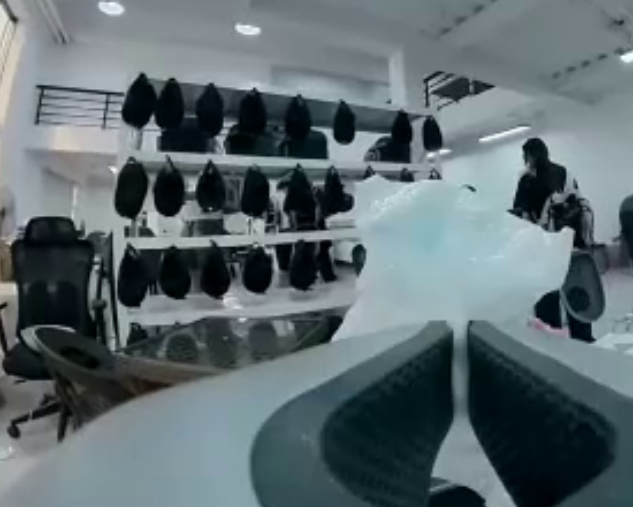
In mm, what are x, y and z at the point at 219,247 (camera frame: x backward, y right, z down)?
(-1879, -486, -20)

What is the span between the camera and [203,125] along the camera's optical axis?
72.41 inches

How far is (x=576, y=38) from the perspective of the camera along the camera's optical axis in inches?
92.93

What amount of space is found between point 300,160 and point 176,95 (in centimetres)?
75.0

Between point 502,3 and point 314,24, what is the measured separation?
159.1 centimetres

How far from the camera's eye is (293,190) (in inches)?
77.80

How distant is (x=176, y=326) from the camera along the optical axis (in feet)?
6.00

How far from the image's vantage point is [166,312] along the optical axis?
6.092ft

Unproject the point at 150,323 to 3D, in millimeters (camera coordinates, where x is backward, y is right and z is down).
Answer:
(-1785, -795, 351)

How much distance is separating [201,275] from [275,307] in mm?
400

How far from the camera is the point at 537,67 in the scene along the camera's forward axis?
10.395 feet

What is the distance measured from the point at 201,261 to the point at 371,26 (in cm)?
232.0

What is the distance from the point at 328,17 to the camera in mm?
2491

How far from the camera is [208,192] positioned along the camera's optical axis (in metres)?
1.81

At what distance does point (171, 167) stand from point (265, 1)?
160.2cm

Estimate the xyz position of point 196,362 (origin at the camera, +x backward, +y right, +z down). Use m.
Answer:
(-1.227, -0.395, 0.359)

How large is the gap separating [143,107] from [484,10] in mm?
2643

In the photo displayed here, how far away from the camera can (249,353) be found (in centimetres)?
131.3
